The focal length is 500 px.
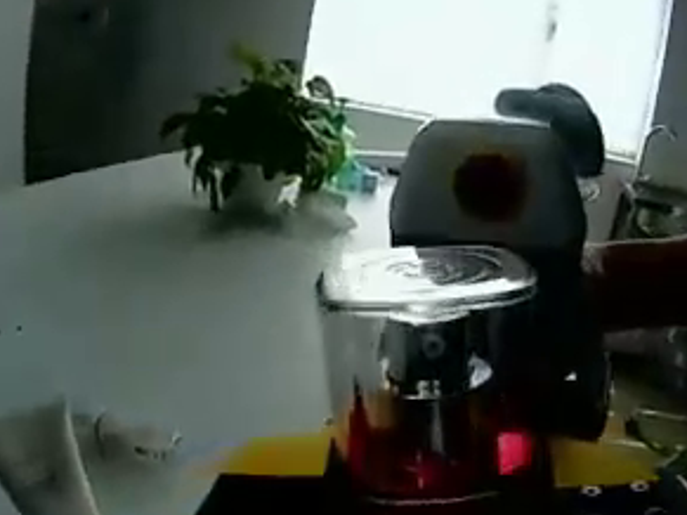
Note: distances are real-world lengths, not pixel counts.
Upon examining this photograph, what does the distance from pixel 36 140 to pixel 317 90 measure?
10.340ft

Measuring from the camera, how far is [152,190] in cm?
118.2

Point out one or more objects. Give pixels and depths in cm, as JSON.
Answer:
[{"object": "potted plant", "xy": [256, 135], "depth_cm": 97.0}, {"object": "white tube", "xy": [50, 459], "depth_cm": 21.6}, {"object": "bench", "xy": [36, 305], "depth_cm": 61.8}]

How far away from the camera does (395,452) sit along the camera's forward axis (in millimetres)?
91

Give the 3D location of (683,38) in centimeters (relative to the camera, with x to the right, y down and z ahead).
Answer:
(154.3, -100.9, 174.7)

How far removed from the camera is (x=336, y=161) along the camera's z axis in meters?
1.118

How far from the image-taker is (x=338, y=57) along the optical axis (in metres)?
2.475

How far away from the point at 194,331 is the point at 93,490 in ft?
0.953

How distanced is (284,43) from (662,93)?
1957 mm

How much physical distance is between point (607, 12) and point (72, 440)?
2.487 meters

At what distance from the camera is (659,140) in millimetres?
1927

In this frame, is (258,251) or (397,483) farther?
(258,251)

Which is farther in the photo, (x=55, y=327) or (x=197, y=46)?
(x=197, y=46)

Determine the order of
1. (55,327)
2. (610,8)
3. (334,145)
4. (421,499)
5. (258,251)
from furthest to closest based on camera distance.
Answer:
(610,8)
(334,145)
(258,251)
(55,327)
(421,499)

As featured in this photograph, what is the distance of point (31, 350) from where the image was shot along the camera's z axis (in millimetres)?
528

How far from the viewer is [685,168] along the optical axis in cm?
191.0

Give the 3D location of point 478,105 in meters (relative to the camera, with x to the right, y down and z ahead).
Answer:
(0.642, -0.741, 2.276)

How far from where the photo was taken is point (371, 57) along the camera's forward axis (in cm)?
241.0
